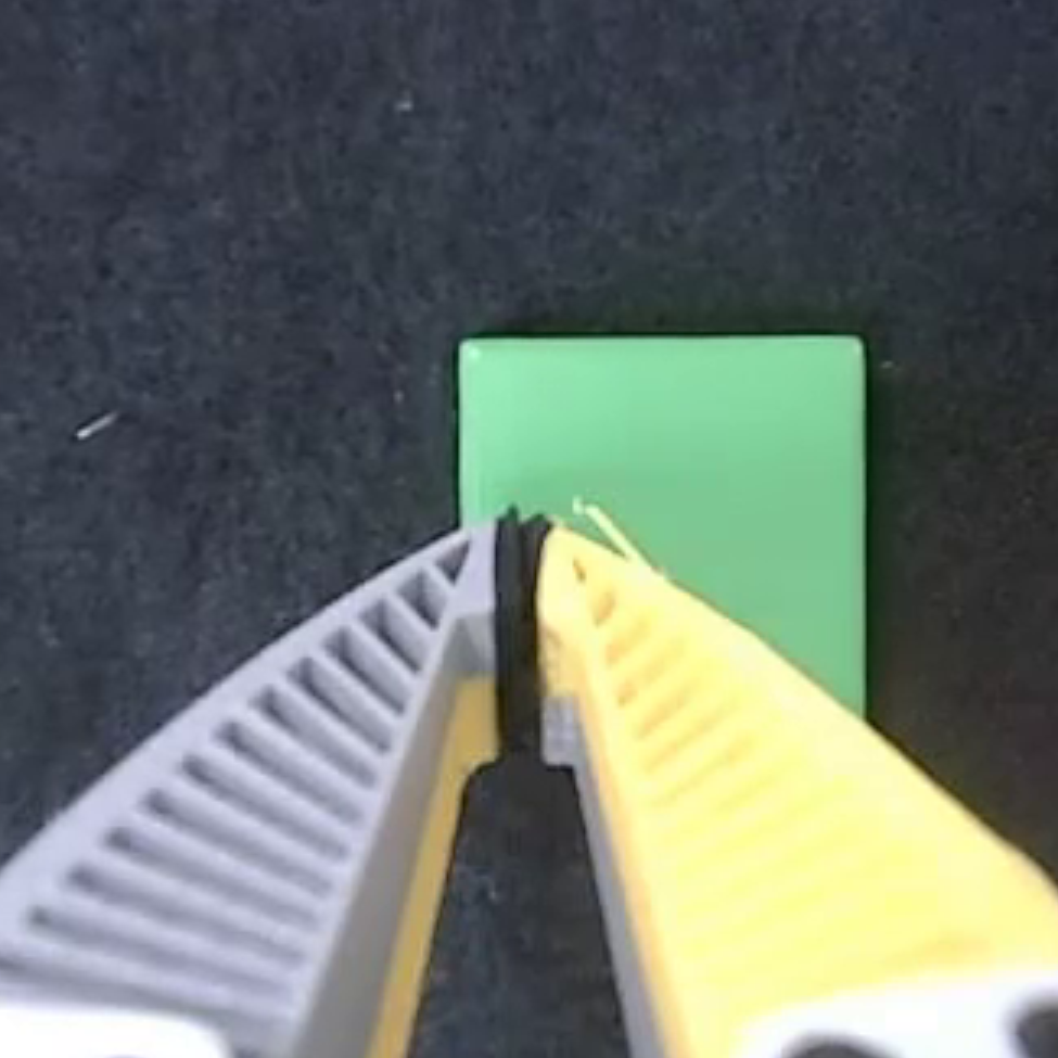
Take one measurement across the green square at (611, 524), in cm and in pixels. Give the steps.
Physical size ≈ 3.5 cm
Edges: (460, 524), (867, 524)
Apparent size = 867 − 460 = 407 px
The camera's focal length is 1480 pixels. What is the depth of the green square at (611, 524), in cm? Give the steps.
Distance = focal length × physical size ÷ apparent size = 1480 × 3.5 ÷ 407 = 12.7 cm
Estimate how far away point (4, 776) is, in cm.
13.3
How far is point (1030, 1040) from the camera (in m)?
0.073
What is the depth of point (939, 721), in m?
0.135
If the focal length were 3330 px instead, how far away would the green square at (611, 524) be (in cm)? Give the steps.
Distance = focal length × physical size ÷ apparent size = 3330 × 3.5 ÷ 407 = 28.6 cm
